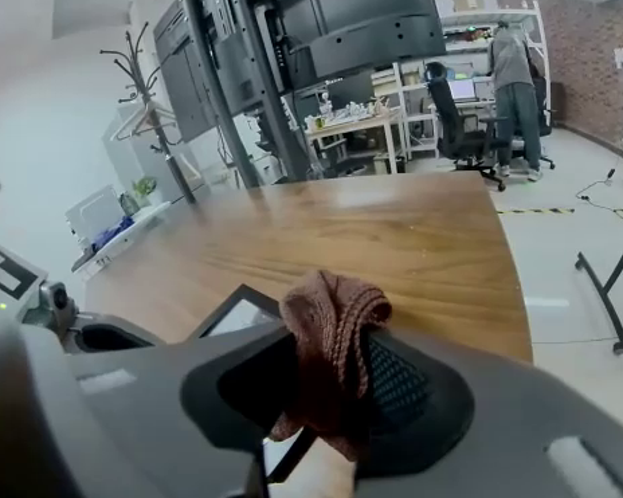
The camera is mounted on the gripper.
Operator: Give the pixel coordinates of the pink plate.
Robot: pink plate not visible
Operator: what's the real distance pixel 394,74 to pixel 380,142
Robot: 1103 mm
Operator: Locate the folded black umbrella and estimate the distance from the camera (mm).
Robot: not in this picture
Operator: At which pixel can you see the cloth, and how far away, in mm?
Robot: 328,334, 92 mm
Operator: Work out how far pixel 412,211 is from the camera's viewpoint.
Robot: 268 mm
